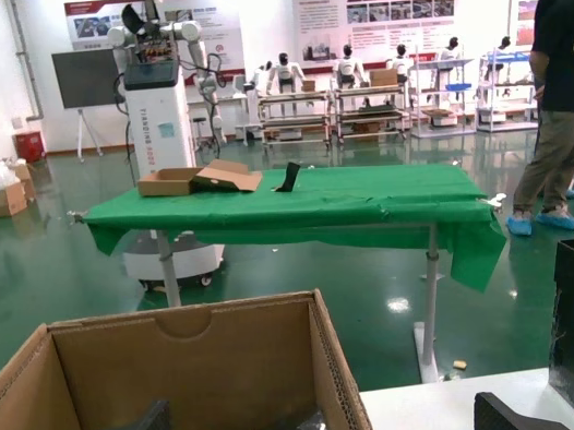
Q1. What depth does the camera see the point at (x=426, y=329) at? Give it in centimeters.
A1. 149.1 cm

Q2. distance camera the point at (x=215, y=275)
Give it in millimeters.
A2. 2470 mm

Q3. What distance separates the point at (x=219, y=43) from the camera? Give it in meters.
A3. 6.158 m

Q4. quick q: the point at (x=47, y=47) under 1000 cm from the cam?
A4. Yes

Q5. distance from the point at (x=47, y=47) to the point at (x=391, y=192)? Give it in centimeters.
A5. 638.0 cm

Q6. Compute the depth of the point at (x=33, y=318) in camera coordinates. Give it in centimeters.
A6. 220.2 cm

